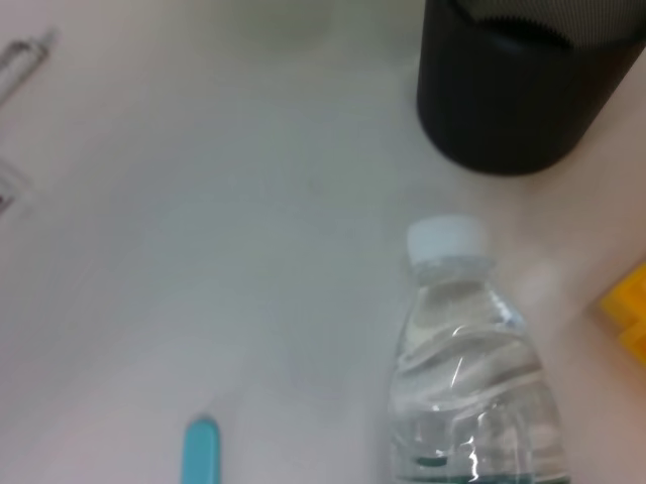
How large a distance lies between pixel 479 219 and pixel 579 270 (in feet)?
0.153

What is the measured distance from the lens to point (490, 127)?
0.241 meters

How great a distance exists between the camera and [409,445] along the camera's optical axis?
243mm

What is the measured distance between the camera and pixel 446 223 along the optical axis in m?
0.273

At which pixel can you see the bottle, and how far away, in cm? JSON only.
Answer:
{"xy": [469, 374], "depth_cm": 24.4}

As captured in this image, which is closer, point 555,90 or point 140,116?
point 555,90

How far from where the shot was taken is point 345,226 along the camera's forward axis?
10.92 inches

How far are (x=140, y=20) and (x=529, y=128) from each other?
205 mm

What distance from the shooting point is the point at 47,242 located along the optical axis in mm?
287

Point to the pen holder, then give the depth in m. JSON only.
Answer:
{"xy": [520, 82], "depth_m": 0.205}

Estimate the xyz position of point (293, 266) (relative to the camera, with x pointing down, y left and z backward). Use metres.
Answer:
(0.010, 0.016, -0.274)

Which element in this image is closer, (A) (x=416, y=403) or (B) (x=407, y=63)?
(A) (x=416, y=403)

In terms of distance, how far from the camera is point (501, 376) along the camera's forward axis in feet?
0.801

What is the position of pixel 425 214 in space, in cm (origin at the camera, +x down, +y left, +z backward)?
(-1.3, -4.3, -27.6)

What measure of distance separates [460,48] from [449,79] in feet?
0.073

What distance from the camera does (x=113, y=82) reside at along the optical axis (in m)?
0.309

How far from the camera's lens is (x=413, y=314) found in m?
0.263

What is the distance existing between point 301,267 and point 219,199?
52 millimetres

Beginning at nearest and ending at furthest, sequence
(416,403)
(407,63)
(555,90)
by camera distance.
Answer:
1. (555,90)
2. (416,403)
3. (407,63)
